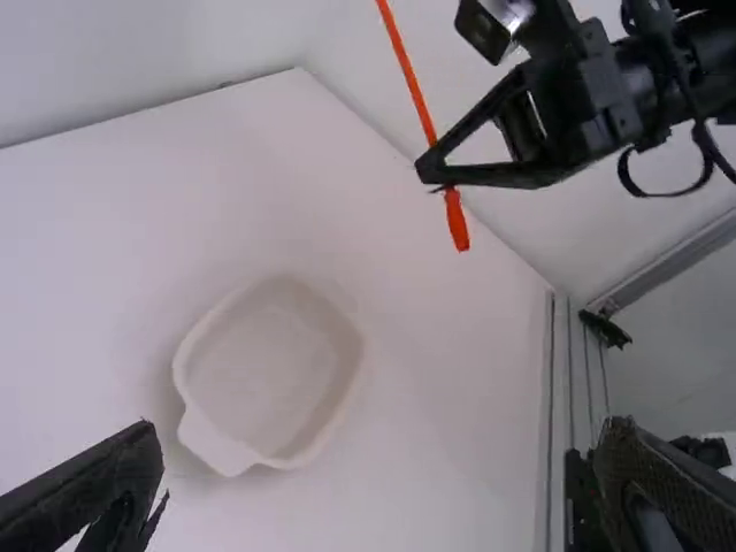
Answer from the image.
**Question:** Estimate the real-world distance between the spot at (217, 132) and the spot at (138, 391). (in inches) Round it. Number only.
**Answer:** 15

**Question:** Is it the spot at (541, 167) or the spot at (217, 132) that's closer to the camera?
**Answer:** spot at (541, 167)

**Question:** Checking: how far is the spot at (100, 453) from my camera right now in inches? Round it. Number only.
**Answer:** 3

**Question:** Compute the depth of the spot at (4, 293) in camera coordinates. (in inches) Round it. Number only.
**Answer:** 13

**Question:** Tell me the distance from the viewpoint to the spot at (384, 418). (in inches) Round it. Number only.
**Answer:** 19

